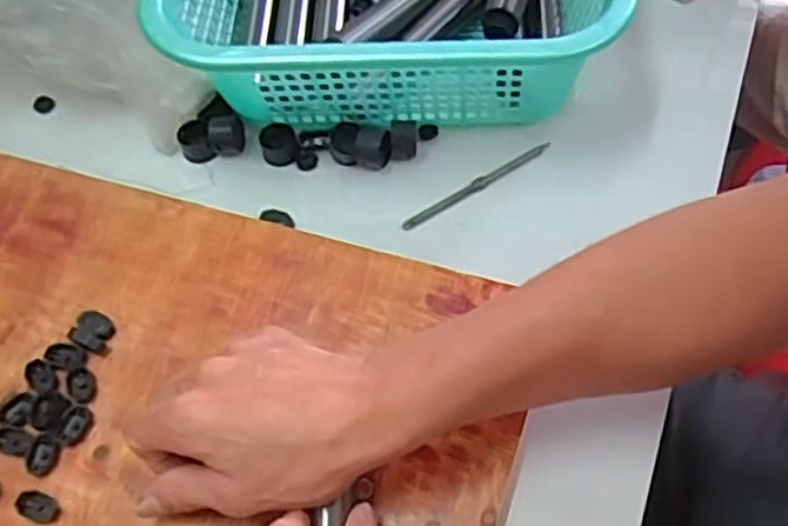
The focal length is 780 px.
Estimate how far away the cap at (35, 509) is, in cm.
40.8
